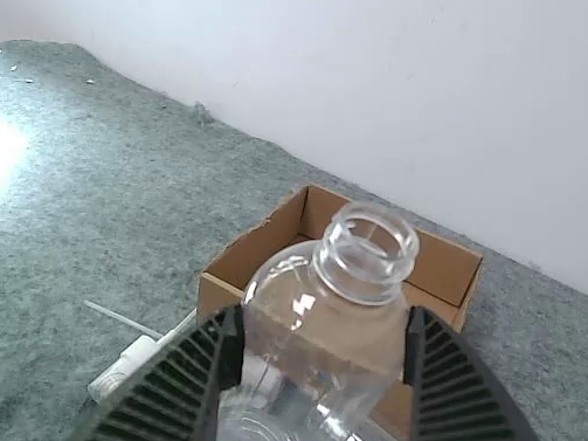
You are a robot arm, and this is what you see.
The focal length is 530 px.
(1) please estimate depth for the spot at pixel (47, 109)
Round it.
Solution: I'd estimate 54 centimetres.
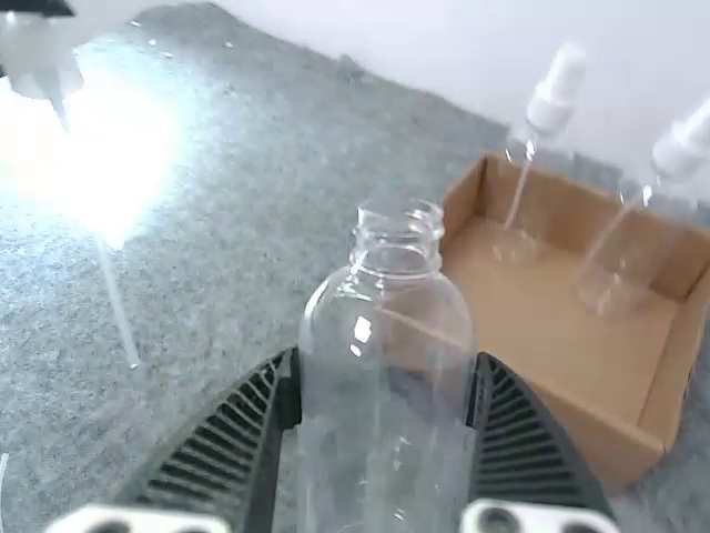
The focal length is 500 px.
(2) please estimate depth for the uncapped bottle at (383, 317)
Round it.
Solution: I'd estimate 11 centimetres.
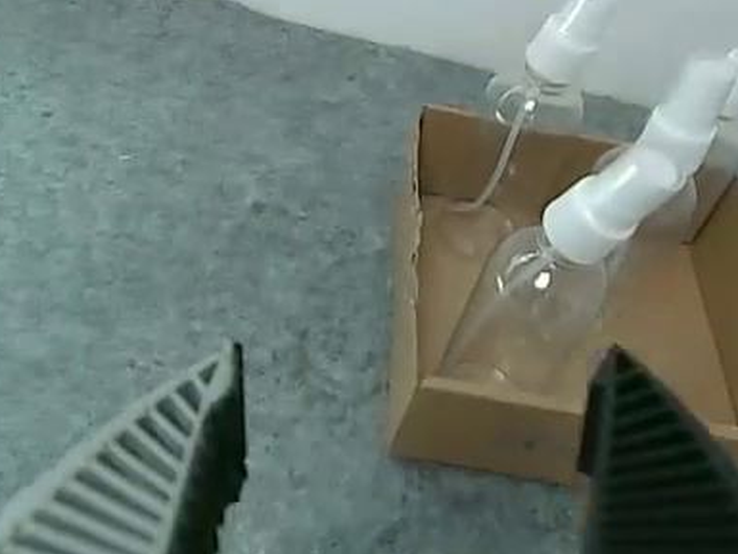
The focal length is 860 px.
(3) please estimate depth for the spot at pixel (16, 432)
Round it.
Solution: I'd estimate 30 centimetres.
